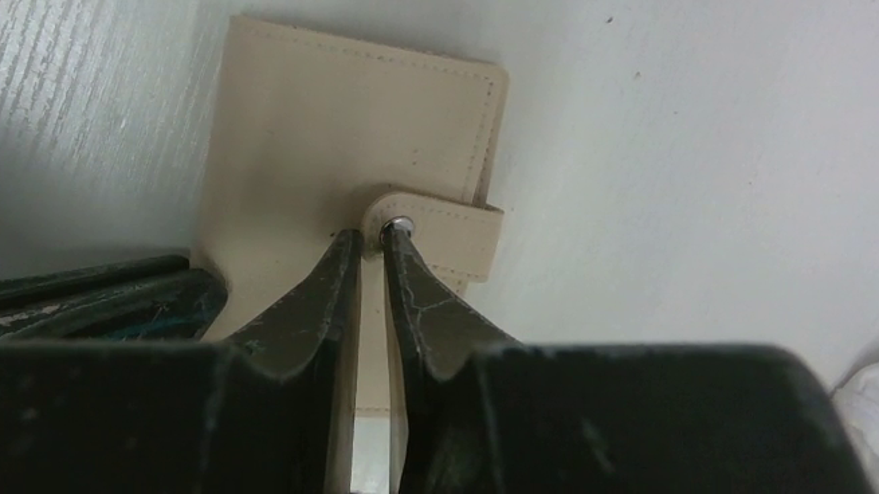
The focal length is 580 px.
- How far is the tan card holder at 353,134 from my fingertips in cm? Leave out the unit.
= 2.7
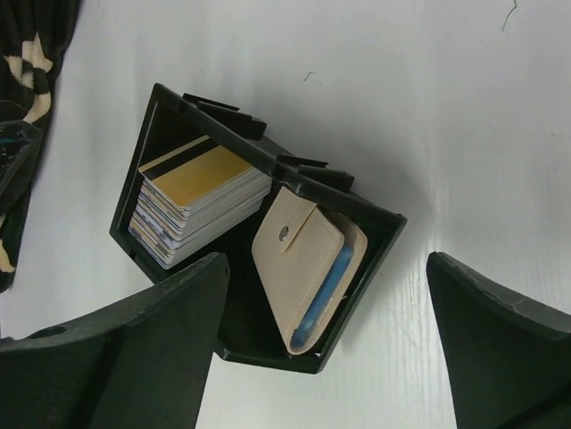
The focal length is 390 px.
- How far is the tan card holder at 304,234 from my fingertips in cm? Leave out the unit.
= 8.1
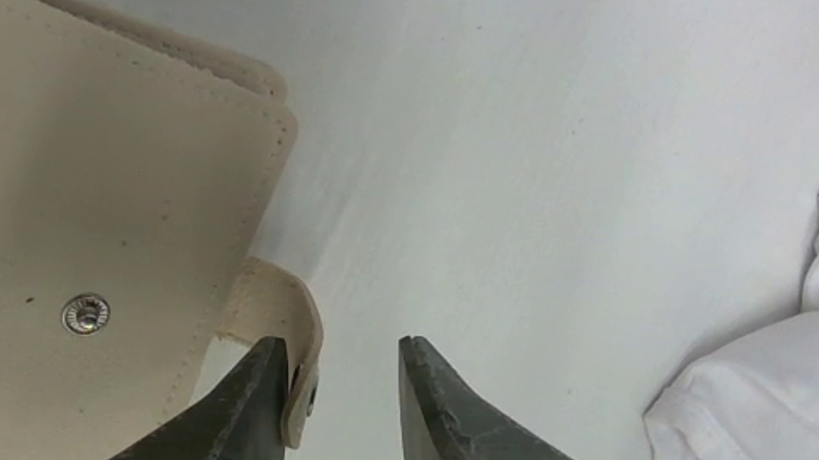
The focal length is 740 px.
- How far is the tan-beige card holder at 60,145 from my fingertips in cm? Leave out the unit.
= 6.6
